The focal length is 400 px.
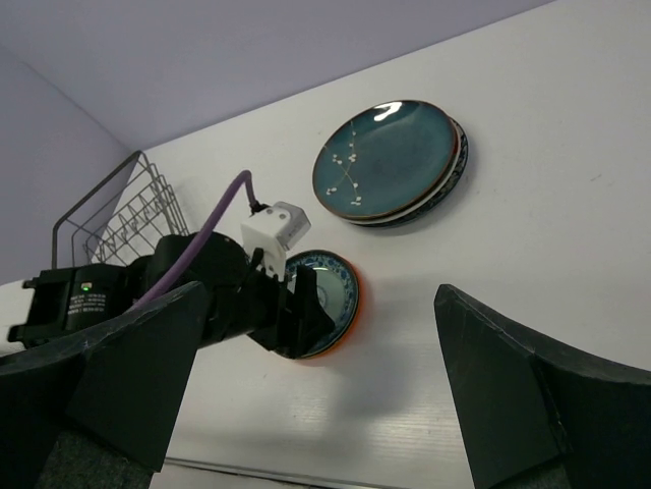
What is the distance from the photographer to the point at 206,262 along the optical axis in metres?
0.305

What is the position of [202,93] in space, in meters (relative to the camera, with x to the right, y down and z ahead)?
(-0.298, -0.335, 0.897)

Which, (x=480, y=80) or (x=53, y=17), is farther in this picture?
(x=53, y=17)

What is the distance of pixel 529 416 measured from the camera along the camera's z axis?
0.077 meters

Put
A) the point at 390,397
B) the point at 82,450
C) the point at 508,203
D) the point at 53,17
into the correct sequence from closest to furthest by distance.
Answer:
the point at 82,450
the point at 390,397
the point at 508,203
the point at 53,17

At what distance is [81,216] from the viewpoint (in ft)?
3.123

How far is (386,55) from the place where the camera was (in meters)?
0.763

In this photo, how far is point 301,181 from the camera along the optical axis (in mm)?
696

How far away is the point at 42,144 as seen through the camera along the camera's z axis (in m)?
0.898

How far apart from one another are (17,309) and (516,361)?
33.8 centimetres

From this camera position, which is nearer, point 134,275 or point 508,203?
point 134,275

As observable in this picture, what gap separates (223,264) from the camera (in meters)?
0.312

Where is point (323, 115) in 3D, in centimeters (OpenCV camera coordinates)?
(-2.1, -24.1, 76.5)

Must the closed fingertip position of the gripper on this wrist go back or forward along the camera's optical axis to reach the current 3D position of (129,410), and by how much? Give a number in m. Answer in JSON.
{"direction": "back", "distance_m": 0.053}

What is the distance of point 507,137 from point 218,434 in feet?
1.827

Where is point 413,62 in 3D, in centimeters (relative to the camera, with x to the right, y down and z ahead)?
(14.4, -32.5, 72.3)

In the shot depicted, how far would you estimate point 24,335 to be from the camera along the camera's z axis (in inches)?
10.86

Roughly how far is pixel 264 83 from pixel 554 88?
562mm

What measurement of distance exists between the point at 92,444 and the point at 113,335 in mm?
23

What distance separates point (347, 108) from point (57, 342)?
71.5 cm

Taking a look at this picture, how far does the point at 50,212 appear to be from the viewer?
891mm

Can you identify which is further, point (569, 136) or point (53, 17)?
point (53, 17)

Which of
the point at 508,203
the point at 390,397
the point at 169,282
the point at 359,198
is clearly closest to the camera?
the point at 169,282

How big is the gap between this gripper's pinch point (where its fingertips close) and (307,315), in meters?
0.278

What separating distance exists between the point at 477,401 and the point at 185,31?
0.868 m

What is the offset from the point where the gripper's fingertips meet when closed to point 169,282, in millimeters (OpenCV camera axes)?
(-110, 10, 130)

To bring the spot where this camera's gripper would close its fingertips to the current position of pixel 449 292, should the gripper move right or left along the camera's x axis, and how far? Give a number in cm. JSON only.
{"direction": "right", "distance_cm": 4.5}
